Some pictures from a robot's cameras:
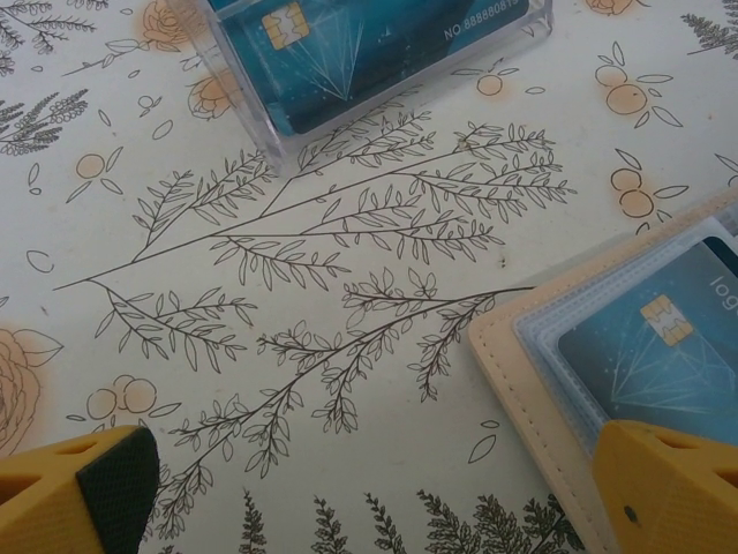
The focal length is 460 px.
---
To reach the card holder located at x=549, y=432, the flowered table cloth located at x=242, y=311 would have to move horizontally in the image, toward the right.
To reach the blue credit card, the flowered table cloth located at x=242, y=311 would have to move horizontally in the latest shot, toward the right.
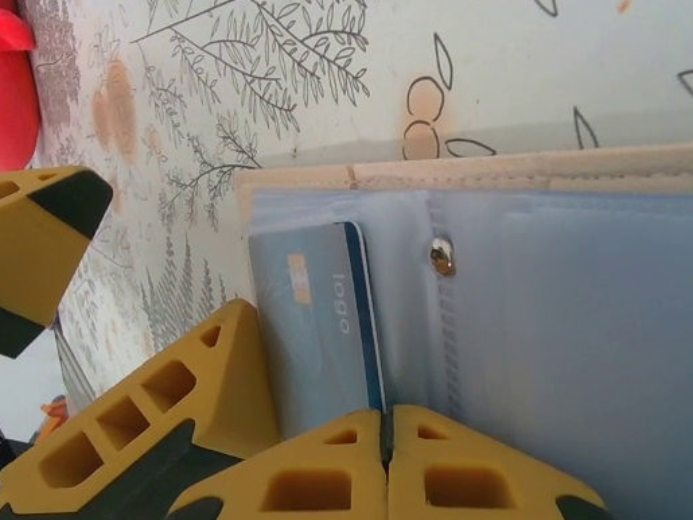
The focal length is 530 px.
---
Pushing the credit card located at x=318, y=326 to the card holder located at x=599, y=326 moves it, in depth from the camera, closer
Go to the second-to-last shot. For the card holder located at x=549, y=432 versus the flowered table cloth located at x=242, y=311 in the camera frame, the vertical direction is down.
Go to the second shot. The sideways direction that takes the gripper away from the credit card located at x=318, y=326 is right.
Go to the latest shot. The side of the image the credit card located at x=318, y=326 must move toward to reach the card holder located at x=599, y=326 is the right.
